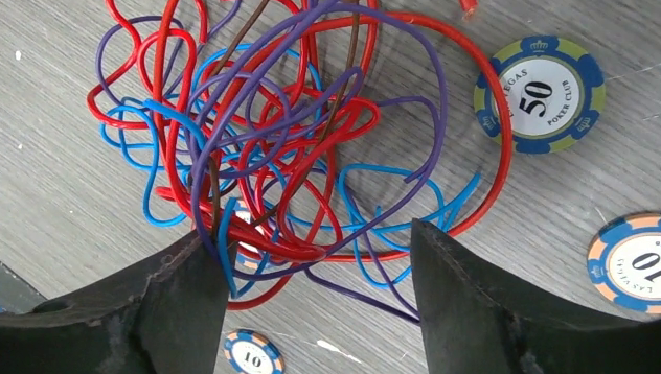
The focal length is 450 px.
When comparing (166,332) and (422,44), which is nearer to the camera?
(166,332)

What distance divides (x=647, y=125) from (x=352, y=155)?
10.3 cm

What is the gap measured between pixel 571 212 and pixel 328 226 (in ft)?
0.323

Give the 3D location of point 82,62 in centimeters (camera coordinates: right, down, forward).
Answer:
(-12.6, -6.3, 22.6)

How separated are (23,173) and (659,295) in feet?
1.127

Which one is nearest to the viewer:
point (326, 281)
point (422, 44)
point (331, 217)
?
point (422, 44)

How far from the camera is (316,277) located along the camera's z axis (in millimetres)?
222

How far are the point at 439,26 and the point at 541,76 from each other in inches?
1.46

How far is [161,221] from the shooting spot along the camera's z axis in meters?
0.248

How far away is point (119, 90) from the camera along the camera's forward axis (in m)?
0.224

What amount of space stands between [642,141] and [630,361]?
126 millimetres

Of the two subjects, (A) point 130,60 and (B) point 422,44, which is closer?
(B) point 422,44

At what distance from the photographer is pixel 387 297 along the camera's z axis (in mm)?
214

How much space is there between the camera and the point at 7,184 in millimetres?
301

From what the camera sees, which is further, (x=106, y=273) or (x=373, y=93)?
(x=106, y=273)

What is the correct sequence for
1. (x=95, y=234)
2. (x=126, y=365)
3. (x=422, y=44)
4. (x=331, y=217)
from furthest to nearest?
(x=95, y=234), (x=331, y=217), (x=422, y=44), (x=126, y=365)

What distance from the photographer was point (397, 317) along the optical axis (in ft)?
0.714

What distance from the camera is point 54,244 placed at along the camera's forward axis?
0.310 metres

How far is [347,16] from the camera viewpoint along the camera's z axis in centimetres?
15.8

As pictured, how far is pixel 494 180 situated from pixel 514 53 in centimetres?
4.7

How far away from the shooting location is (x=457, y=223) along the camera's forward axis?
0.599ft

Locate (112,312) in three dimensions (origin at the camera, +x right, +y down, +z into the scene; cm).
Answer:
(-3.4, 1.9, 7.0)

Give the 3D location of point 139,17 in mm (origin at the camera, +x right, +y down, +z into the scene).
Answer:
(-84, -75, 197)
